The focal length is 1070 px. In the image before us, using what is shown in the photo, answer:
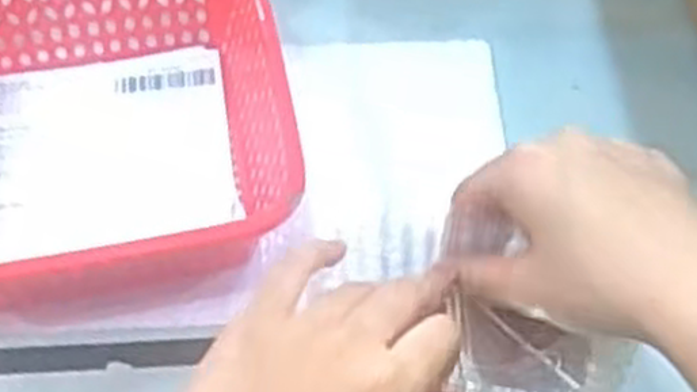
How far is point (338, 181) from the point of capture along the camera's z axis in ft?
2.14

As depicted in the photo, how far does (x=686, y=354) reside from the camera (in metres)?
0.35

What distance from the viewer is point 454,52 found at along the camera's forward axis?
710 mm

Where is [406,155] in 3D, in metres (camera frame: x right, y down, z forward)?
(0.036, -0.025, 0.662)

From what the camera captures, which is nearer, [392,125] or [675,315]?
[675,315]

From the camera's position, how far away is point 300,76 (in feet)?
2.29

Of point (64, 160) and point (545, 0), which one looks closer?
point (64, 160)

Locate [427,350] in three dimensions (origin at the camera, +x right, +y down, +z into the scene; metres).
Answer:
(0.028, 0.055, 0.378)

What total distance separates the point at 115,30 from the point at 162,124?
0.232 feet

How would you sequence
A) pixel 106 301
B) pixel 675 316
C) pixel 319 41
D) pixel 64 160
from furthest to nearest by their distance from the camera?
pixel 319 41
pixel 64 160
pixel 106 301
pixel 675 316

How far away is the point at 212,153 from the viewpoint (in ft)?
2.16

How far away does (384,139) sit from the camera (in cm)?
67.1

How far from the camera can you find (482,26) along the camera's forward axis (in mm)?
720

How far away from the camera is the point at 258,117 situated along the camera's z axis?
623 mm

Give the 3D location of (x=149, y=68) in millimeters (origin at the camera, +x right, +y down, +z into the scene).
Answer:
(-128, -82, 691)

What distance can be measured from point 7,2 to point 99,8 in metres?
0.05

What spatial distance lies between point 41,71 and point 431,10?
0.856 ft

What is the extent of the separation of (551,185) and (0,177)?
1.232 ft

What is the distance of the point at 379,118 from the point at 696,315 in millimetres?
359

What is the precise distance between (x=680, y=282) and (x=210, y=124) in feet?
1.25

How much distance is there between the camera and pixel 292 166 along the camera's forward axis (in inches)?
21.88

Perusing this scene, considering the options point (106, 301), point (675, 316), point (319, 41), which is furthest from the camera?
point (319, 41)

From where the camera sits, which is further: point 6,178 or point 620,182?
point 6,178
